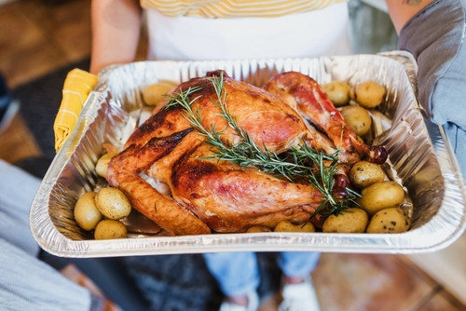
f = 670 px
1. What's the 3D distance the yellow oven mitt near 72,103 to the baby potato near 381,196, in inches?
Around 16.4 inches, point to point.
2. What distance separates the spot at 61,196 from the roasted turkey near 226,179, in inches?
Around 8.2 inches, point to point.
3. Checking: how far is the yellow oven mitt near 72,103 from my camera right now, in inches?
34.8 inches.
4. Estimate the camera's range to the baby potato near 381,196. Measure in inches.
30.8 inches, roughly.
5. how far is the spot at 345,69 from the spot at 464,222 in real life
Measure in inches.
My estimate is 13.0 inches.
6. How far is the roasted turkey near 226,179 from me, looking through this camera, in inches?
30.6 inches, roughly.
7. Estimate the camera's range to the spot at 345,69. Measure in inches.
Estimated at 38.1 inches.
